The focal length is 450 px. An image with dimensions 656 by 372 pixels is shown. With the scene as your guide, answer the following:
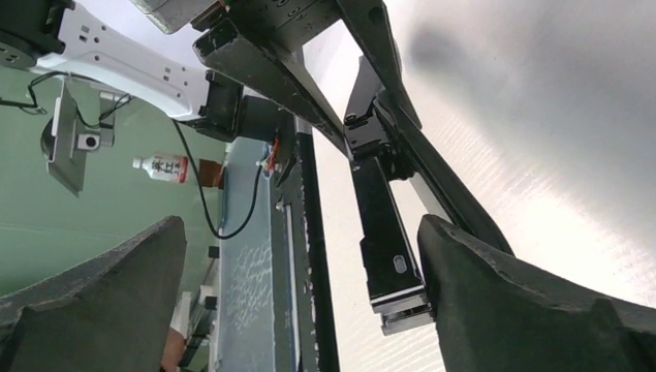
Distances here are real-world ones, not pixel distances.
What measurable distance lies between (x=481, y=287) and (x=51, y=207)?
188.5 centimetres

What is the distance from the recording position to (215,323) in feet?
2.975

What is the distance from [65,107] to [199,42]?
2.923 ft

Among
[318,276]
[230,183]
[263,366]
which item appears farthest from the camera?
[230,183]

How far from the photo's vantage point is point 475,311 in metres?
0.105

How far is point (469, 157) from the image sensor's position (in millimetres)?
272

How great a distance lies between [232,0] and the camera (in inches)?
6.94

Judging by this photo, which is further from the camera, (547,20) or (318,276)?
(318,276)

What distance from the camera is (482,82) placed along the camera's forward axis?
0.886 ft

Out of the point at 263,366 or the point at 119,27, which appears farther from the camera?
the point at 119,27

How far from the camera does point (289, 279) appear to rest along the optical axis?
0.533 m

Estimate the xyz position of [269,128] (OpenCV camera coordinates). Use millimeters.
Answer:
(-87, -84, 643)

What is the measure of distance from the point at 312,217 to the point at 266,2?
342mm

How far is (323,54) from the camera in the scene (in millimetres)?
555

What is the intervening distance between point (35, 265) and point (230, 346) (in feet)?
4.670

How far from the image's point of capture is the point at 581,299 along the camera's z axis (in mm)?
83

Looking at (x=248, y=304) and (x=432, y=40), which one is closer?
(x=432, y=40)

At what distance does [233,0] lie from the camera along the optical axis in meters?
0.177

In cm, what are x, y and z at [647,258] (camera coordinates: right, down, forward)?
(11.9, 2.7, 17.1)

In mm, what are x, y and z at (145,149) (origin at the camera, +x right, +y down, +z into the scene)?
(-526, -105, 1247)

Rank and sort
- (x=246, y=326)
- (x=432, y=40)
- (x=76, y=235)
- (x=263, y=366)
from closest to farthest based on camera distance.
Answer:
(x=432, y=40), (x=263, y=366), (x=246, y=326), (x=76, y=235)

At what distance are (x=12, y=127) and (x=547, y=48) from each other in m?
1.720

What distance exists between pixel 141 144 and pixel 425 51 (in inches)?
43.04
